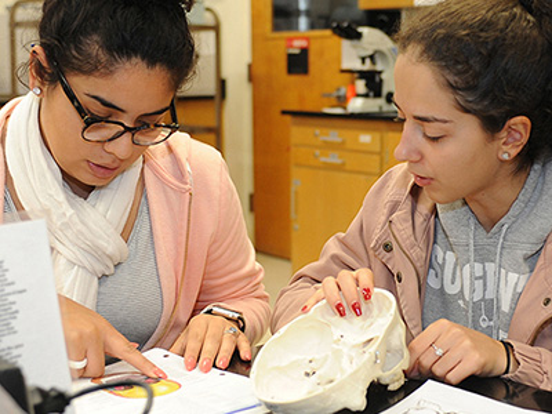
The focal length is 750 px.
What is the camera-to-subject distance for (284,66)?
4.58 meters

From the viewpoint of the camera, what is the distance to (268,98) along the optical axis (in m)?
4.70

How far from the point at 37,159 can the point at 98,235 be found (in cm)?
16

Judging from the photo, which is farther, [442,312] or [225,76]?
[225,76]

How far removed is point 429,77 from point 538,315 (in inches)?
15.5

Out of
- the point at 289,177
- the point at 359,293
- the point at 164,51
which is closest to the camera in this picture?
the point at 359,293

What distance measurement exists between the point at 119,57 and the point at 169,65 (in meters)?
0.08

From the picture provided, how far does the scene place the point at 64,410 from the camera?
1.71 feet

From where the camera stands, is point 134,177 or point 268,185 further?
point 268,185

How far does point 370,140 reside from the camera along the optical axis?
3.45m

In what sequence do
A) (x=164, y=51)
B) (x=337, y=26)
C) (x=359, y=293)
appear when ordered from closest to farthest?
(x=359, y=293), (x=164, y=51), (x=337, y=26)

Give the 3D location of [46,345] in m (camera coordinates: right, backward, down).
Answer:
(-0.16, -0.53, 0.10)

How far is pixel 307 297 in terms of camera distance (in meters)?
1.21

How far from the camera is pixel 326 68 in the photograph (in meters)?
4.33

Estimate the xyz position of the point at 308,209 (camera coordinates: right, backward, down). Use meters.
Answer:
(0.17, -3.85, 0.01)

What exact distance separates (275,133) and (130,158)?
3.48m

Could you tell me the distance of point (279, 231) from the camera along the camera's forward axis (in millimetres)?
4794

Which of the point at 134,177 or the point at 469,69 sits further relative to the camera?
the point at 134,177

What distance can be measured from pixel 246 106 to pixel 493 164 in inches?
149

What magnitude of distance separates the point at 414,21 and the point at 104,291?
705mm

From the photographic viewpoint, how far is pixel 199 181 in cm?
142

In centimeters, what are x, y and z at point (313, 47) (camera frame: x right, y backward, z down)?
(22, -438, -94)

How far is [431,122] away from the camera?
1.13m
